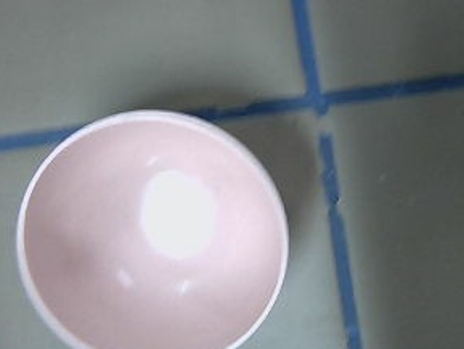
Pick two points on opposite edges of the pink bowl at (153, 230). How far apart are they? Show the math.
Actual size ≈ 15.5 cm
Edge pixels: (18, 242), (286, 242)
Size in the image = 286 - 18 = 268 px
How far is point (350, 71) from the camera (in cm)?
47.8
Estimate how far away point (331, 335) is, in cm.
50.4
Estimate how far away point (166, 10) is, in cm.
47.7
